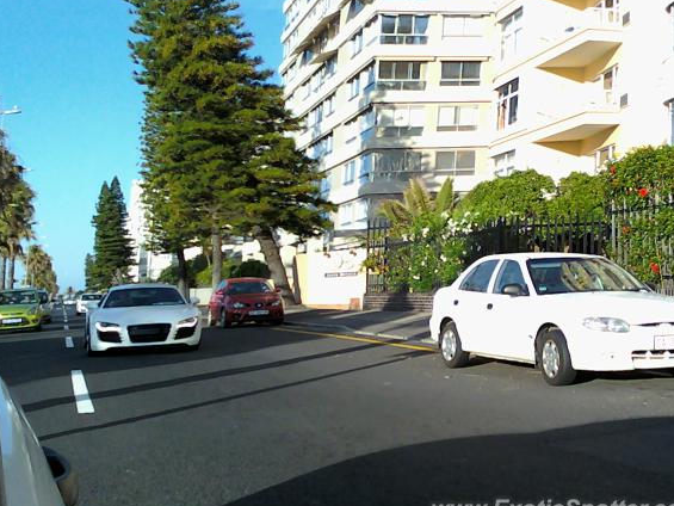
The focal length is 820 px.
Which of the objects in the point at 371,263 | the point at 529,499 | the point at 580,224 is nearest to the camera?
the point at 529,499

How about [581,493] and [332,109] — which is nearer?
[581,493]

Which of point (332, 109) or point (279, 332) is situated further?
point (332, 109)

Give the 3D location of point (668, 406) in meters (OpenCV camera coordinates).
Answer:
(3.13, 1.45, 7.74)

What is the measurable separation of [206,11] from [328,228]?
11742mm

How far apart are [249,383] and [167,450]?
12.6 feet

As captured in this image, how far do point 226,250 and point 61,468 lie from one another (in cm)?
7748

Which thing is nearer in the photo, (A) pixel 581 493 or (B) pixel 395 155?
(A) pixel 581 493

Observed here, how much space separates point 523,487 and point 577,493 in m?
0.33

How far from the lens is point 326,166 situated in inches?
2124

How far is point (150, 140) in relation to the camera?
166ft

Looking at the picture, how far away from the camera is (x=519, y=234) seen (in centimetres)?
2071

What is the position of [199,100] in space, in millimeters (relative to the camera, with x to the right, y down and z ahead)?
(-5959, -6607, 35640)

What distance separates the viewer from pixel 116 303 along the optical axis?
15213 mm

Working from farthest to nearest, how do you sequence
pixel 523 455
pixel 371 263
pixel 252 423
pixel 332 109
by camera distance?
pixel 332 109
pixel 371 263
pixel 252 423
pixel 523 455

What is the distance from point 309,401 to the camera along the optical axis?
28.7 ft

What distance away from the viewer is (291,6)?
215 ft

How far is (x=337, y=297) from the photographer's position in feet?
129

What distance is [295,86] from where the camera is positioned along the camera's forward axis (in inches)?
2458

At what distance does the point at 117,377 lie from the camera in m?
11.2

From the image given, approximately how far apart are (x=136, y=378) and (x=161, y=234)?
4838cm

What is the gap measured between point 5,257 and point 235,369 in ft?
163

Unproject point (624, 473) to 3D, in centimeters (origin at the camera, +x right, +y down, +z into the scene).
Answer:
(184, 141, 524)
